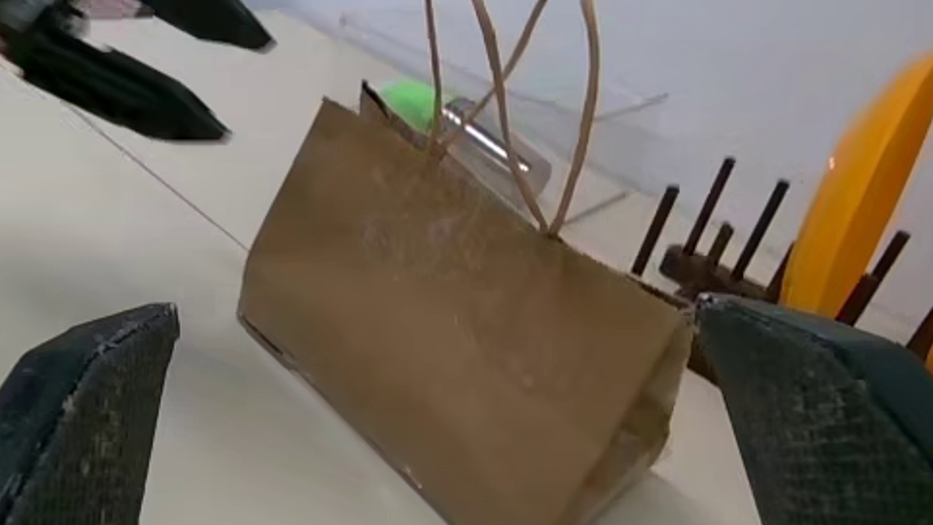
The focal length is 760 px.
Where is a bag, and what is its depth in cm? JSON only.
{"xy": [469, 314], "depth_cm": 30.5}
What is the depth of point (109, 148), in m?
0.526
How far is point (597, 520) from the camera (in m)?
0.326
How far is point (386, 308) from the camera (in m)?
0.329
